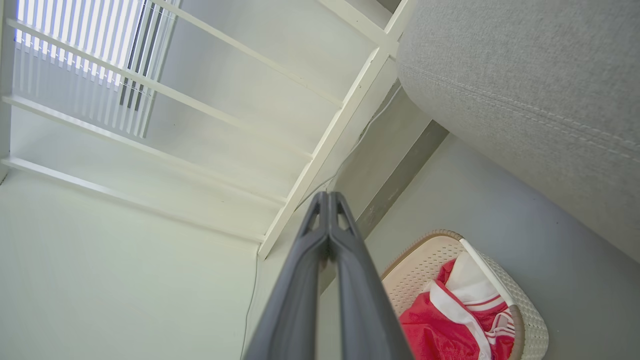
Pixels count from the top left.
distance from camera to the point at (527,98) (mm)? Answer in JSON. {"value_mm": 183}
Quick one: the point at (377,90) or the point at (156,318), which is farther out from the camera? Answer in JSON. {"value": "point at (377,90)"}
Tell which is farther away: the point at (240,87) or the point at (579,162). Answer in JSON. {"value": "point at (240,87)"}
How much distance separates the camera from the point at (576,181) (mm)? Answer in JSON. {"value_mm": 166}
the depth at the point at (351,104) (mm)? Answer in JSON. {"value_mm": 729}
